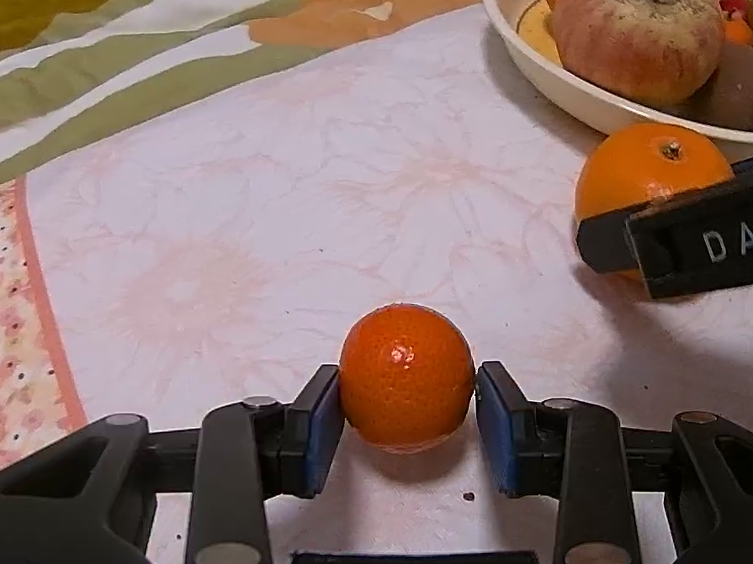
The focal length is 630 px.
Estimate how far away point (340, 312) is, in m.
0.203
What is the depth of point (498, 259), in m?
0.218
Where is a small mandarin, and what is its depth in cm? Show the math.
Pixel: (405, 377)
Endpoints: (405, 303), (409, 451)
Size in the image = √((409 - 405)² + (451 - 303)²) = 148 px
Real size ≈ 3.4 cm
Distance from the camera = focal length × real size / size in the image = 630 × 3.4 / 148 = 14.5 cm
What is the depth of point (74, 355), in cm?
18.8
